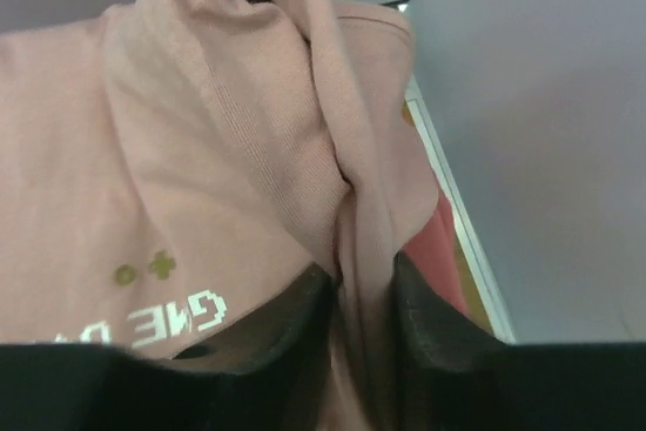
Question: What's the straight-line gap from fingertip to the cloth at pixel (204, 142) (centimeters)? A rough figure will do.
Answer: About 7 centimetres.

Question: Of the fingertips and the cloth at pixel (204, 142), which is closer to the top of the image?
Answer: The cloth at pixel (204, 142).

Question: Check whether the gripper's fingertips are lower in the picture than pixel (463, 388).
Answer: No.

